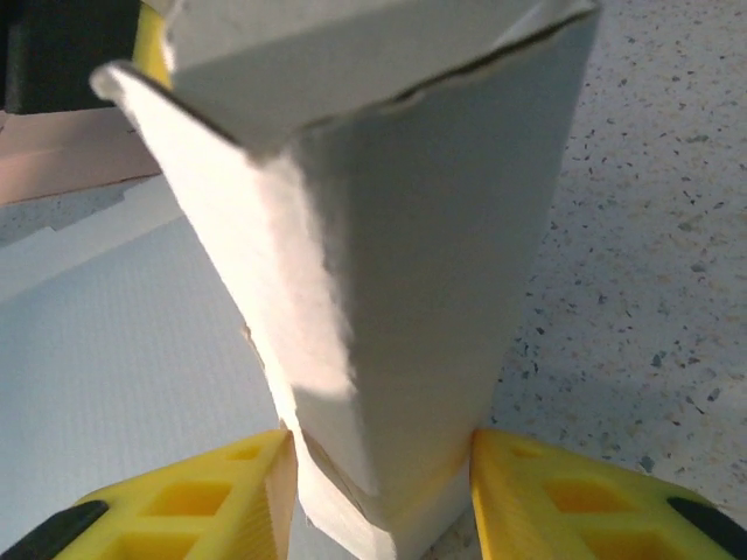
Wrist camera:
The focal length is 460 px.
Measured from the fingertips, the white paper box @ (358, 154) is 7.0 centimeters away.
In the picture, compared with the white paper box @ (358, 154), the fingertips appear lower.
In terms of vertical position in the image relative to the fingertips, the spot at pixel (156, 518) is further down.
